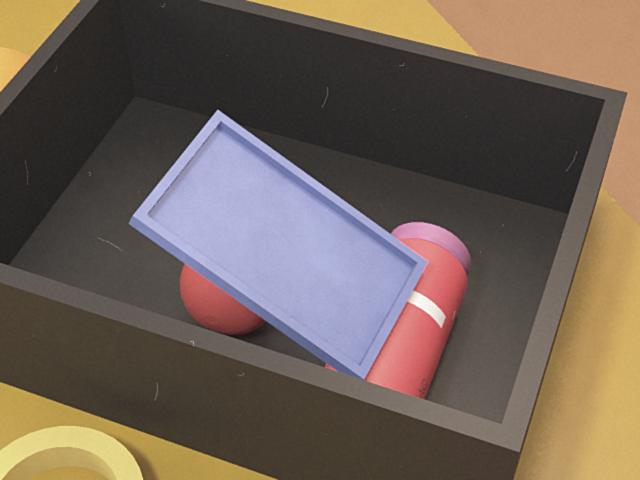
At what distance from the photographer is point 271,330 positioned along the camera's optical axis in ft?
2.487

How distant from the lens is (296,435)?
25.04 inches

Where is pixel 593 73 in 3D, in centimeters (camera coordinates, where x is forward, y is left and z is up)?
(212.9, -53.4, 32.5)

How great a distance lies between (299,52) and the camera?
0.814 meters

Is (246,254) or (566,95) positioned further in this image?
(566,95)

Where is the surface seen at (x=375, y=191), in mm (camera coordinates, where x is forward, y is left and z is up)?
(846, -43, 38)

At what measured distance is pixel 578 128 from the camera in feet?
2.522

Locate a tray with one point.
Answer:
[282, 245]

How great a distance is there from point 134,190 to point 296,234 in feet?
0.703

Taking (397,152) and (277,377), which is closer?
(277,377)

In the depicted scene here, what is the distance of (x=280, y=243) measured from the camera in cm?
67.1

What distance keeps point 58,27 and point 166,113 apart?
0.452 ft

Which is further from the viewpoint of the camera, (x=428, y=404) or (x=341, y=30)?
(x=341, y=30)

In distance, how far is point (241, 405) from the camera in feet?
2.081

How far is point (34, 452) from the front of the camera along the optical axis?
2.198ft

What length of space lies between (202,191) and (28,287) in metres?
0.118

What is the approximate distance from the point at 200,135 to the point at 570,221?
234 mm

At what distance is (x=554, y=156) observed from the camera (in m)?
0.795
